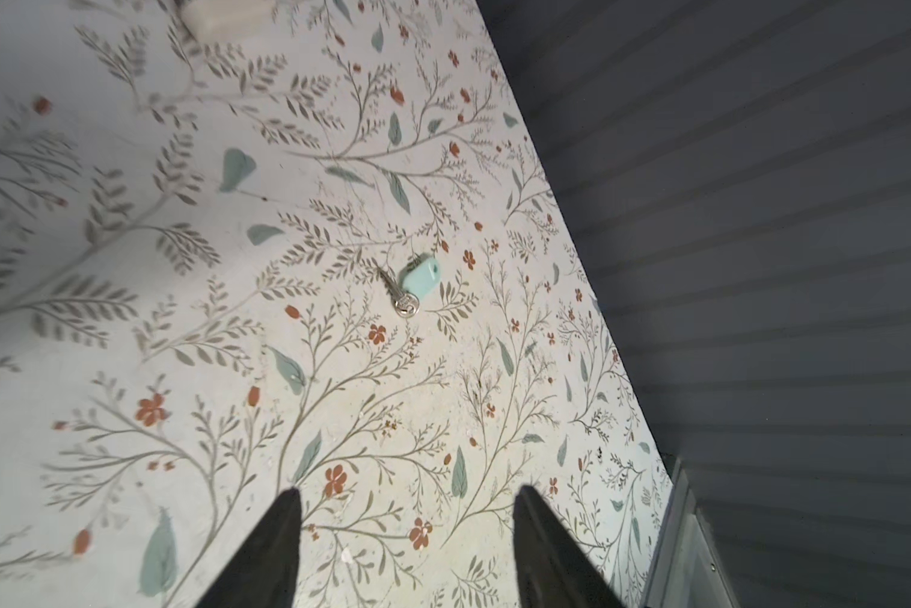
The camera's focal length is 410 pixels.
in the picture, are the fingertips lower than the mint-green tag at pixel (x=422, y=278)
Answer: Yes.
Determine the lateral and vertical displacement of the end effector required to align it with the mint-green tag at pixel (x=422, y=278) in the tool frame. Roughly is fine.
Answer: The alignment correction needed for the mint-green tag at pixel (x=422, y=278) in the gripper's frame is 17 millimetres right and 55 millimetres down.
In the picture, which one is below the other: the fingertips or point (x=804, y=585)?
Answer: Point (x=804, y=585) appears below the fingertips in the picture.
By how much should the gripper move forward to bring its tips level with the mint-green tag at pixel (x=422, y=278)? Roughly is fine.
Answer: I'd say 225 millimetres.
